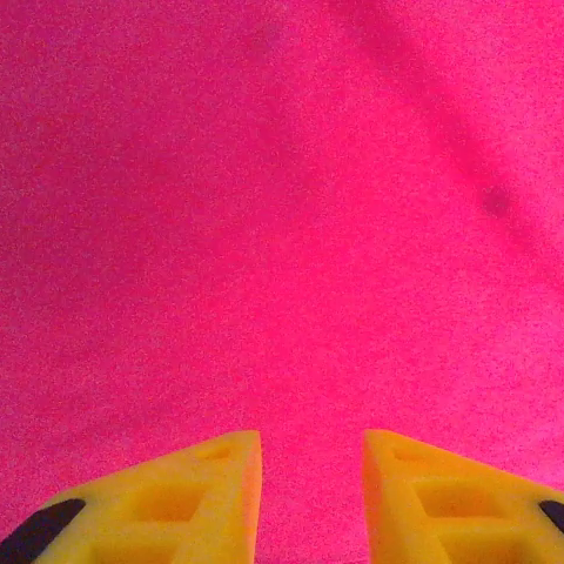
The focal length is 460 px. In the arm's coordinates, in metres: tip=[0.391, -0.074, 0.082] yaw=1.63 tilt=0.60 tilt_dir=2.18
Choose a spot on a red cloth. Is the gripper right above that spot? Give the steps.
Red cloth: at (310, 222)
Going straight down, the gripper lands at: (213, 370)
Offset right in the picture ≈ 0.035 m
Offset up in the picture ≈ 0.046 m
Picture right, in the arm's axes = (cos(yaw), sin(yaw)) = (cos(1.63), sin(1.63)) = (-0.059, 0.998)
Picture up, in the arm's axes = (-sin(yaw), cos(yaw)) = (-0.998, -0.059)
Move = offset right × picture right + offset up × picture up = 0.035 × (-0.059, 0.998) + 0.046 × (-0.998, -0.059) = (-0.048, 0.032) m
New position = tip + move = (0.391, -0.074) + (-0.048, 0.032) = (0.343, -0.042) m
Distance to move = √((-0.048)² + 0.032²) = 0.058 m
Lined up (within 0.02 m)? 0.058 ≥ 0.02, so no
